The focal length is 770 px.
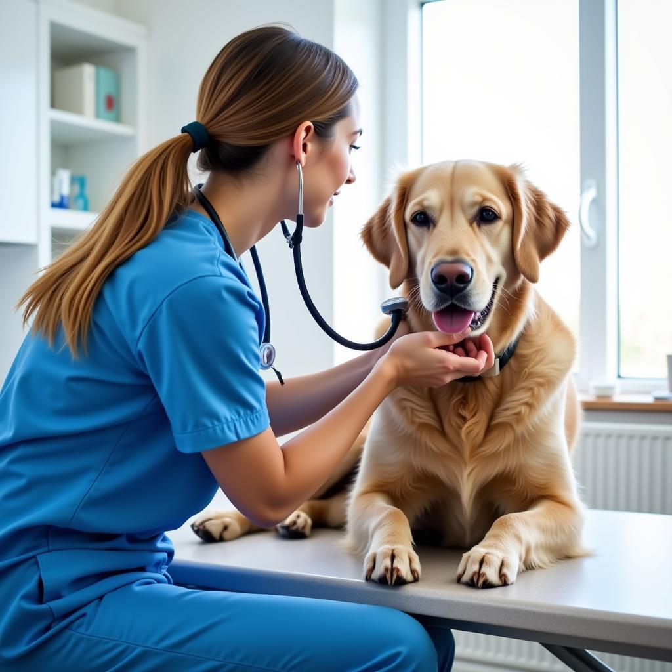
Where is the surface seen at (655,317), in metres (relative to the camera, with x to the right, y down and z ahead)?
(1.10, -0.06, 2.64)

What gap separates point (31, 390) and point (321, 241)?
171 cm

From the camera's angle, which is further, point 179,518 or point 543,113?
point 543,113

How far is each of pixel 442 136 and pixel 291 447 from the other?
2.18 metres

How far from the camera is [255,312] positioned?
3.51 feet

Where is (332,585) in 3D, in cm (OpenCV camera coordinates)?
(-1, 36, 111)

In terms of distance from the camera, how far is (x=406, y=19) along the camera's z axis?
9.55ft

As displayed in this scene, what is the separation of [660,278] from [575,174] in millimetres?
465

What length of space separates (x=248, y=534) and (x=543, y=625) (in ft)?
2.28

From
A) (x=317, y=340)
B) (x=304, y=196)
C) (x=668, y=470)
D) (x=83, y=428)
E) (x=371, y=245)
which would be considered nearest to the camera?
(x=83, y=428)

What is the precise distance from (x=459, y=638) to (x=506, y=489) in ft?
4.65

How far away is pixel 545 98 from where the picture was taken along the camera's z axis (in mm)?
2758

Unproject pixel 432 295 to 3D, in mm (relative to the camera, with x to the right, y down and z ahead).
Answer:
(165, -69, 1312)

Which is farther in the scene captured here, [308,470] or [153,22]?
[153,22]

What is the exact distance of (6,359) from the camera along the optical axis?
2824 mm

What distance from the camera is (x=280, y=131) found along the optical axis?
46.4 inches

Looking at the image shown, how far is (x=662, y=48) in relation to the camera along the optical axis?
2.58m

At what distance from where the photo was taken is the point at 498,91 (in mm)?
2867

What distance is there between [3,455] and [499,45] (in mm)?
2413

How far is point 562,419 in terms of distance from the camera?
1.40 meters

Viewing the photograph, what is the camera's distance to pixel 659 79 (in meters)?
2.59

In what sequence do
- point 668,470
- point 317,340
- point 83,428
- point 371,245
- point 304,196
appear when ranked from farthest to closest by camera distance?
point 317,340 → point 668,470 → point 371,245 → point 304,196 → point 83,428

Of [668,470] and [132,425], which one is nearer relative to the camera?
[132,425]
